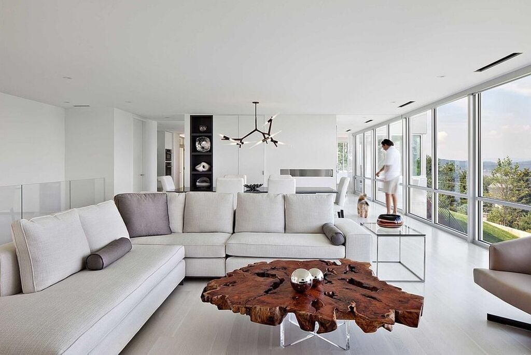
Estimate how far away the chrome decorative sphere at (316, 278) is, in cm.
217.4
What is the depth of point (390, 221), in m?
3.81
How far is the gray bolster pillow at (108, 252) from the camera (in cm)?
262.7
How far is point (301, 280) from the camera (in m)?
2.09
